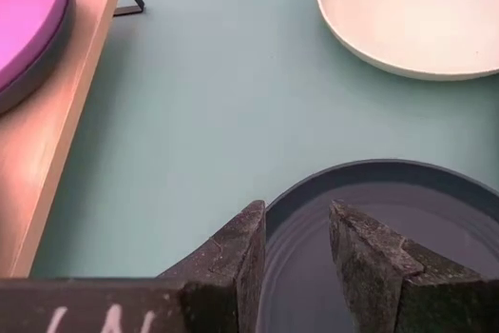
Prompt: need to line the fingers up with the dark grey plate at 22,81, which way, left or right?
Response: Left, as far as I can tell.

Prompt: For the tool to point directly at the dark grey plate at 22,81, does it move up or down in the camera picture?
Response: Move up in the image.

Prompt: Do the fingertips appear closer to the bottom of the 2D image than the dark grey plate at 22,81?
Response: Yes.

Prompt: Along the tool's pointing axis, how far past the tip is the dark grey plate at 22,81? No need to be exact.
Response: Something like 13cm.

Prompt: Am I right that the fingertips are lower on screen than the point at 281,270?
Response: No.

